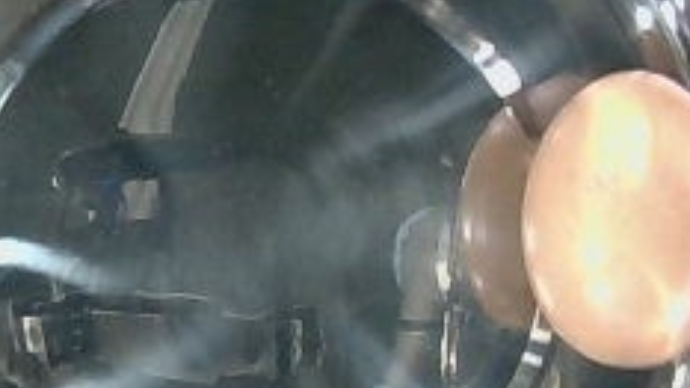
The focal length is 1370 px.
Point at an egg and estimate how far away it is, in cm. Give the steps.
Position in the image: (635, 191)
Endpoints: (632, 72), (632, 368)
Span in pixels = 368 - 72 = 296 px
Physical span ≈ 5.8 cm
Depth = focal length × physical span / span in pixels = 1370 × 5.8 / 296 = 26.8 cm
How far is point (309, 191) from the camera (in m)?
0.294
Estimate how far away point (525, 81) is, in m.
0.291
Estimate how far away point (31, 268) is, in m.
0.291
